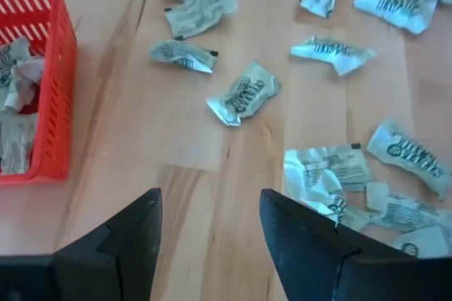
the crinkly wrapper at (323, 49) distance from fingertips - 167 millimetres
the red latticed basket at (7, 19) left/right of gripper - Left
approach-axis distance from the gripper tips to the red latticed basket - 136 millimetres
